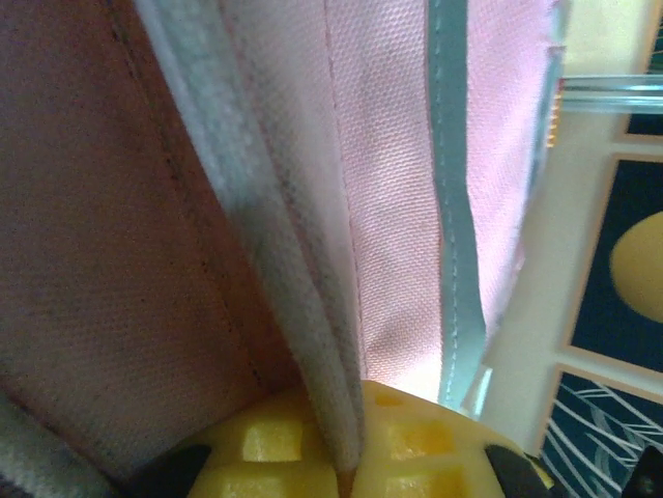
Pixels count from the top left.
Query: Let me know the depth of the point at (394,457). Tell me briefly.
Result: The depth is 6.3 cm.
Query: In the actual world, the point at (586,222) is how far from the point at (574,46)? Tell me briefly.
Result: Best guess: 26.9 cm.
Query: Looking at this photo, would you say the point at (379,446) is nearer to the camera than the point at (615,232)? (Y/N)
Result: Y.
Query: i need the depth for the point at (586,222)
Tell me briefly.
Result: It's roughly 65.7 cm from the lens.
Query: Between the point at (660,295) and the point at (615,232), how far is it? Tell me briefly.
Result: It comes to 10.8 cm.
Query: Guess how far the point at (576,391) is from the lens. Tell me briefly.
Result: It's roughly 62.4 cm from the lens.
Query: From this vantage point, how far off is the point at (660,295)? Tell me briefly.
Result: That's 59.8 cm.
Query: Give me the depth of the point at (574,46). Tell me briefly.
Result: About 60.7 cm.
